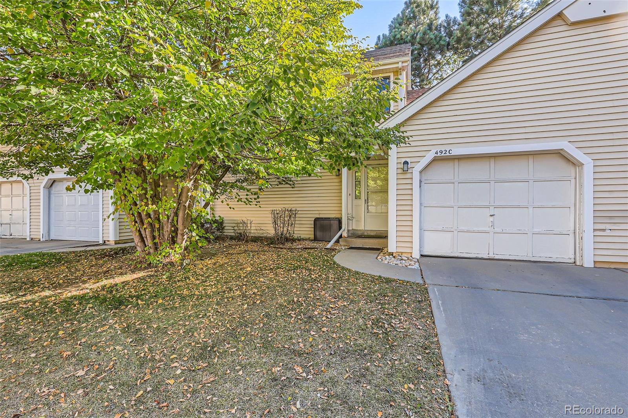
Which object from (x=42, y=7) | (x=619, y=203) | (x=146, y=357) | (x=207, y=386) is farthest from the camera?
(x=619, y=203)

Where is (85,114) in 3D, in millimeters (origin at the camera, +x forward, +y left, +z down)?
(2682, 2366, -983)

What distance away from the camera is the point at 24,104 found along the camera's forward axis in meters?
3.04

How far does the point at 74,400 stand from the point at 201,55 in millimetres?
4775

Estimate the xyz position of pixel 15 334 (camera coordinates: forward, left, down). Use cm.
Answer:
(267, 308, 130)

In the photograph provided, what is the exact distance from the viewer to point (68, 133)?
13.2 ft

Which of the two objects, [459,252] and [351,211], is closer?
[459,252]

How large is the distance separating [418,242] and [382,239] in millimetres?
1205

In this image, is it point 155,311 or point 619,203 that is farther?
point 619,203

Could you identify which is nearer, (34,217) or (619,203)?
(619,203)

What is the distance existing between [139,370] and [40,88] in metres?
2.92

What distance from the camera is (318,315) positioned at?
300 cm

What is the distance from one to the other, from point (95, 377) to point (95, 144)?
2188 mm

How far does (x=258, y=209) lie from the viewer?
896 centimetres

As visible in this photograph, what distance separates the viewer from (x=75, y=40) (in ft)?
10.4

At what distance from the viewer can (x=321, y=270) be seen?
15.6 feet

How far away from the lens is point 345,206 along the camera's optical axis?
7.64m

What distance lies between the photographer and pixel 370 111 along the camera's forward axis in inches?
135

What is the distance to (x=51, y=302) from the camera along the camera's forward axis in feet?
11.3

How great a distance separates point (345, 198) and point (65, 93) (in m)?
6.14

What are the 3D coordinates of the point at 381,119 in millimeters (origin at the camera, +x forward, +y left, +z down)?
(3783, -990, -1317)

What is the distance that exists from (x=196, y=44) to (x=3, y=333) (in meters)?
4.17

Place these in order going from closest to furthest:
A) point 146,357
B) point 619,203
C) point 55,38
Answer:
point 146,357
point 55,38
point 619,203
